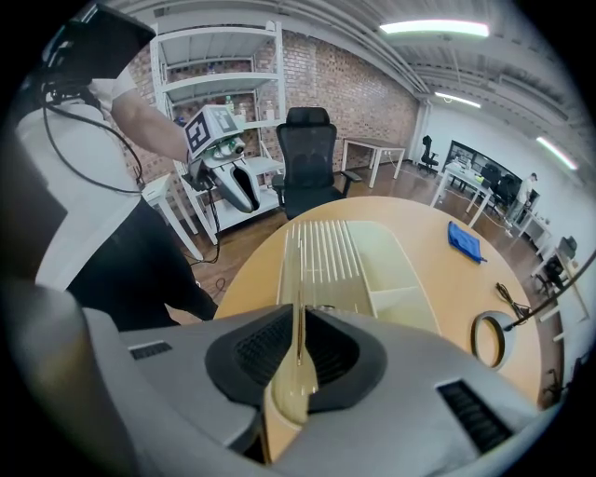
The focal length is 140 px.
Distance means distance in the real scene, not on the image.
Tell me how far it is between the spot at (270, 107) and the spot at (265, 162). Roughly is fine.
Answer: 0.6 m.
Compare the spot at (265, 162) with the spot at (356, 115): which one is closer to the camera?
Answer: The spot at (265, 162).
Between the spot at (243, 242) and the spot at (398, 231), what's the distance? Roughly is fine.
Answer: 1.4 m.
